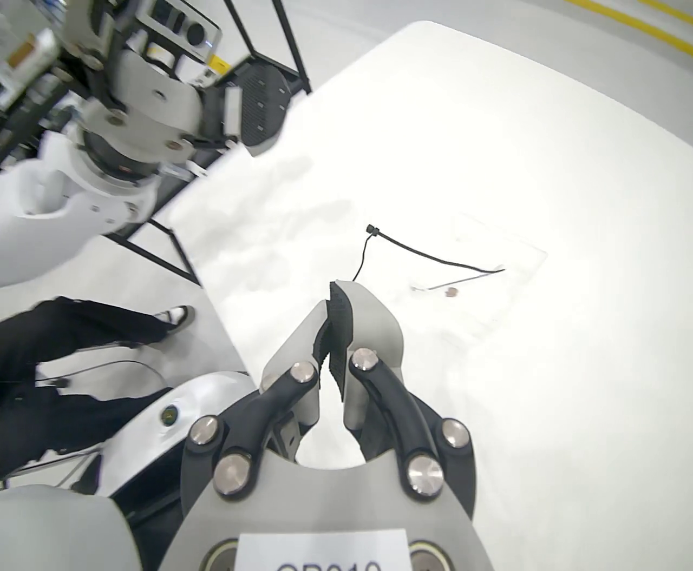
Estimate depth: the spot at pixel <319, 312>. 11.4 cm
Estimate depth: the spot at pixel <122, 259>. 132.7 cm
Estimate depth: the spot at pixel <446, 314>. 27.8 cm
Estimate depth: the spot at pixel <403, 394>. 7.4 cm
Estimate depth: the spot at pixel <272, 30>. 186.0 cm
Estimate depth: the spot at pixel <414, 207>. 33.2 cm
